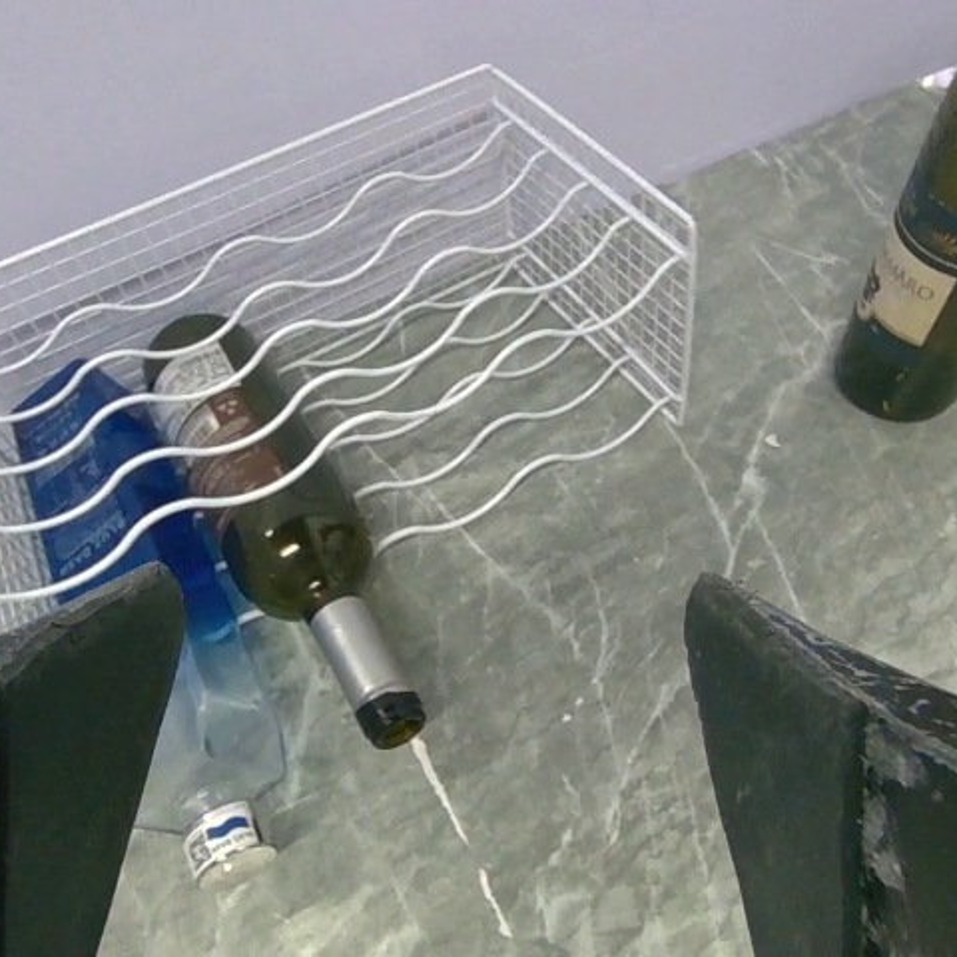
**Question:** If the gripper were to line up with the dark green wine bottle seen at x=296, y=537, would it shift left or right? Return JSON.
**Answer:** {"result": "left"}

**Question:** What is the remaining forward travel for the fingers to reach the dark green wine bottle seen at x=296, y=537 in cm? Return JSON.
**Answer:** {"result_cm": 16.5}

